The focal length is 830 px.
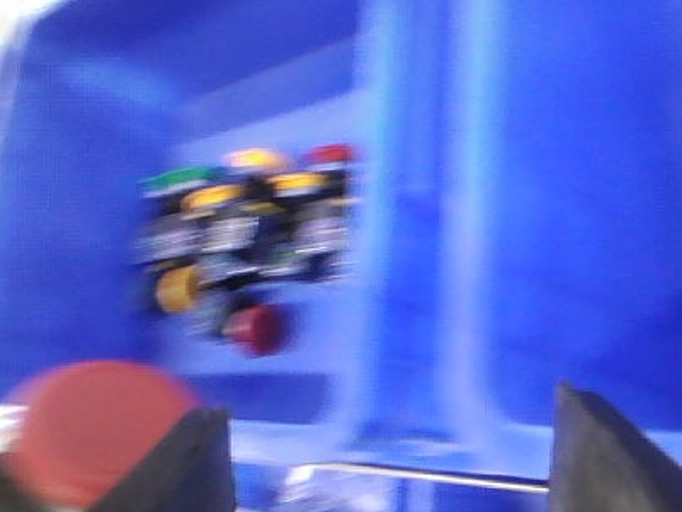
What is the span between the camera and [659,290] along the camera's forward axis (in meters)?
0.368

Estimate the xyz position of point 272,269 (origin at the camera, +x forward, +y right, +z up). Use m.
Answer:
(0.580, -0.047, -0.009)

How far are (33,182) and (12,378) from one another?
150mm

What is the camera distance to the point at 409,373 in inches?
13.51

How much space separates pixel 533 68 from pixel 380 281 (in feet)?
0.339

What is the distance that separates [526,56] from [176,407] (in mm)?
201

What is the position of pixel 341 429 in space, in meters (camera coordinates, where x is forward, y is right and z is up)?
(0.317, 0.000, -0.065)

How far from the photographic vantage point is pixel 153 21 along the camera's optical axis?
63.1 cm

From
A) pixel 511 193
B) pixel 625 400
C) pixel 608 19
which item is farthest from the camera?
pixel 608 19

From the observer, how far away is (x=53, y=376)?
18.9cm

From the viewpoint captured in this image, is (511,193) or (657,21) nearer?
(511,193)

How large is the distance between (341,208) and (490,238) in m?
0.253

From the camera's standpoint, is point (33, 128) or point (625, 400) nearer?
point (625, 400)

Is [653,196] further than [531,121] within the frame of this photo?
Yes

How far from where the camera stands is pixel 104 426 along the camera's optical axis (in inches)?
7.19

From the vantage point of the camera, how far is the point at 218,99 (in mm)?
707

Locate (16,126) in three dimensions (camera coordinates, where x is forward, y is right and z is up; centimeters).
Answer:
(66.0, -25.0, 10.0)

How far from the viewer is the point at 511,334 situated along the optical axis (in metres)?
0.288

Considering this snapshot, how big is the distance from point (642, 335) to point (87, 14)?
478 mm

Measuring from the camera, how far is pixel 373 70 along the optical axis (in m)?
0.356

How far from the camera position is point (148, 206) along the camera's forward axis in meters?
0.717

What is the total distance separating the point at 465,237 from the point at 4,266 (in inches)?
17.95

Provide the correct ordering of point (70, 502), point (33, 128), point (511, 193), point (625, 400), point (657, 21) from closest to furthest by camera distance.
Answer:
1. point (70, 502)
2. point (511, 193)
3. point (625, 400)
4. point (657, 21)
5. point (33, 128)
